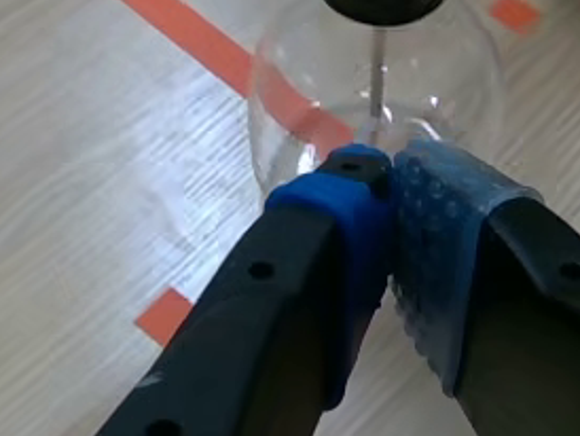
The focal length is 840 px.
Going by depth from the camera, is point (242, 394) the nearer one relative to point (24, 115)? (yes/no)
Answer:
Yes
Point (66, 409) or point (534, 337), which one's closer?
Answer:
Point (534, 337) is nearer.
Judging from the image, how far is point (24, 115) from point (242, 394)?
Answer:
Best guess: 31.8 centimetres.
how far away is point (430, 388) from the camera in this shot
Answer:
Approximately 30.2 centimetres.
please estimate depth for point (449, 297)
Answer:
11.1 centimetres or so.
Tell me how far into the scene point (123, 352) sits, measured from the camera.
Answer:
Looks like 31.3 centimetres.
